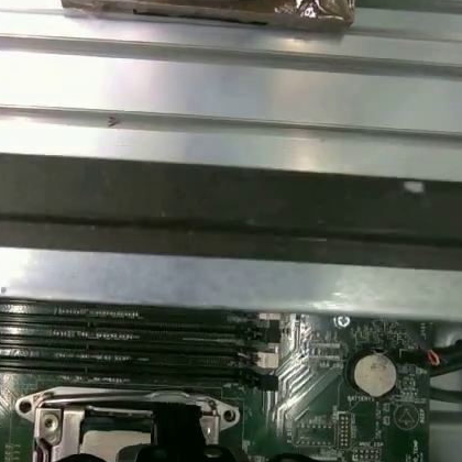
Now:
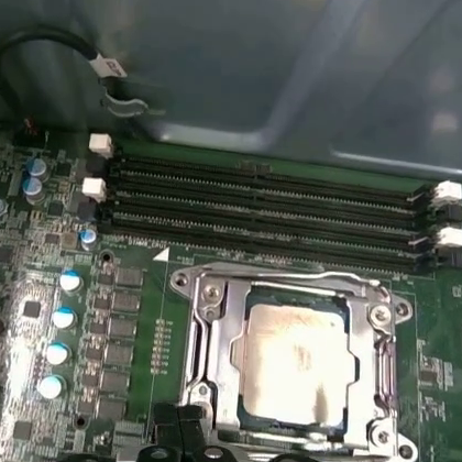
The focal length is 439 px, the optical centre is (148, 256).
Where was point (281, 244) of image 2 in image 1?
[115, 369]
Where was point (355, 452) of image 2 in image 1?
out of view
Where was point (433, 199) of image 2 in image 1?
[256, 320]
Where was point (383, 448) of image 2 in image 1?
out of view
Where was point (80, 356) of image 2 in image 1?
out of view
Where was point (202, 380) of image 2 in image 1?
out of view
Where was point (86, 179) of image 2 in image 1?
out of view
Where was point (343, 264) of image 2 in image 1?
[176, 378]
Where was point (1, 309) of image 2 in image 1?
out of view
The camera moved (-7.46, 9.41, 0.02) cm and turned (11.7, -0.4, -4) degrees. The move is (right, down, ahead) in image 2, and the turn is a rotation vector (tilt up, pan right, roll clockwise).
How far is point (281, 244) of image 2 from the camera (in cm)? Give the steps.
Match in image 1: (115, 369)
Lens distortion: small
With the camera's turn undone = (115, 369) rotated by (-11.7, 0.4, 4) degrees = (104, 468)
Parallax in y = 468 - 244 = 224 px
Pixels from centre = 468 - 256 = 212 px
Depth = (focal length * move down - pixels from centre * move ahead) / parallax = (439 * 9.41 - 212 * 0.02) / 224 = (4130.99 - 4.24) / 224 = 4126.75 / 224 = 18.4 cm
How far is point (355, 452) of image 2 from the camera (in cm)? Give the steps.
Match in image 1: out of view, so can't triangulate
Estimated depth ≈ 16.4 cm
